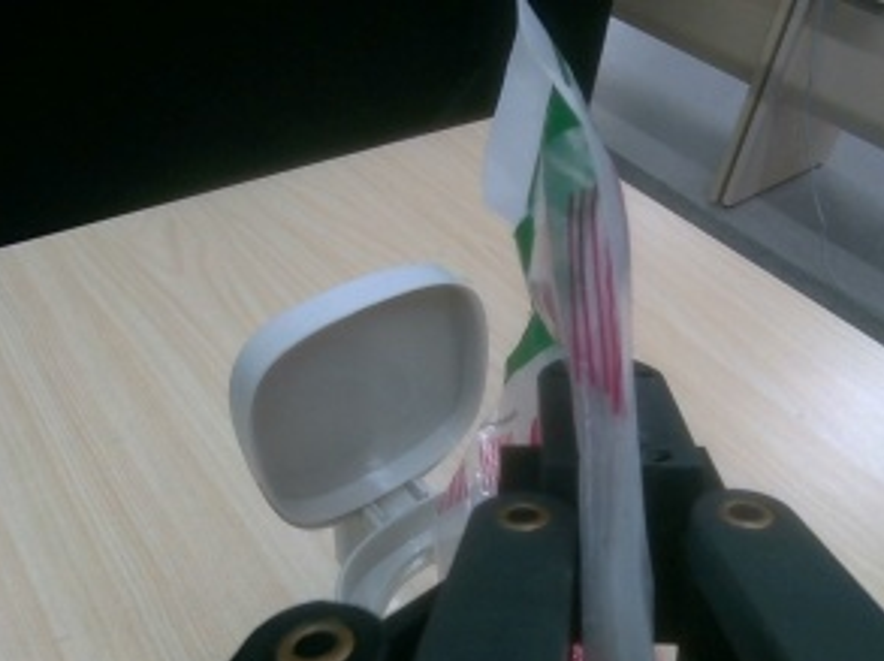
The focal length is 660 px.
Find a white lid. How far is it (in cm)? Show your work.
Position in the image: (357, 372)
Endpoints: (243, 449), (483, 329)
Apparent span = √((483 − 243)² + (449 − 329)²) = 268 px
Real span ≈ 7.5 cm
Distance = focal length × real span ÷ apparent span = 660 × 7.5 ÷ 268 = 18.5 cm
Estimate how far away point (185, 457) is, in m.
0.327
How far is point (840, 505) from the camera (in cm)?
36.4
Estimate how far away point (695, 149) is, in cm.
204.8
